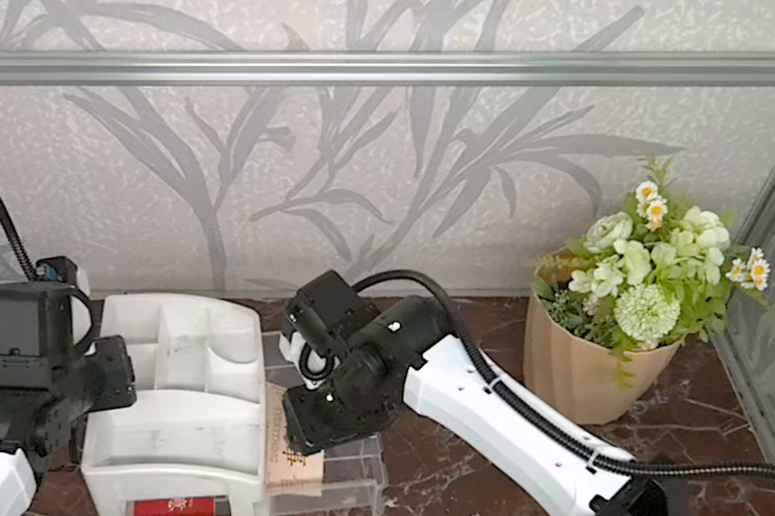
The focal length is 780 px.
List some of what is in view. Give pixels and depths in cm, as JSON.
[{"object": "white plastic drawer organizer", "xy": [178, 472], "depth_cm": 74.2}, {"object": "potted white flower plant", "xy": [645, 278], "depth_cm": 84.8}, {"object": "red item in lower drawer", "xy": [161, 509], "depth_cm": 90.5}]
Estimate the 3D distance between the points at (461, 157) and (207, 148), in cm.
35.2
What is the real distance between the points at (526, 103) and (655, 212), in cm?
25.8
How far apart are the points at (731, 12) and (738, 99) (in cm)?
12.8
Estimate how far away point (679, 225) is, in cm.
85.1
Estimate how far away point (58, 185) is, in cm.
111.6
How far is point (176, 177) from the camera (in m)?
1.111
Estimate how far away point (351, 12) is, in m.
0.936
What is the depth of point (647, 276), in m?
0.847
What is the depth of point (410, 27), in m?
0.946
